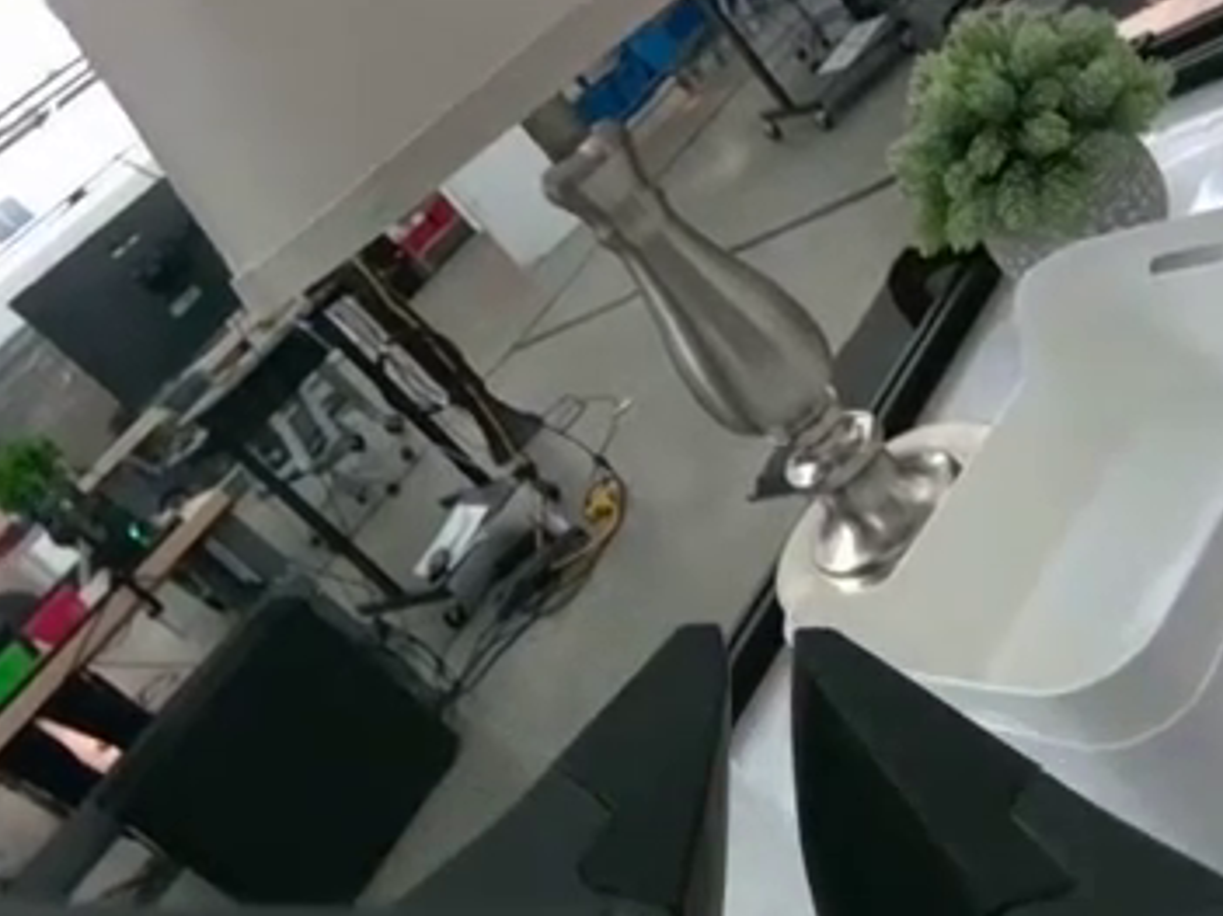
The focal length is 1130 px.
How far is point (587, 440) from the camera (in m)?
3.910
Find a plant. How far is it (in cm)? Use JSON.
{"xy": [1040, 88], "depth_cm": 54.1}
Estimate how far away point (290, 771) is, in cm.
274.9
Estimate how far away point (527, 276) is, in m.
4.708
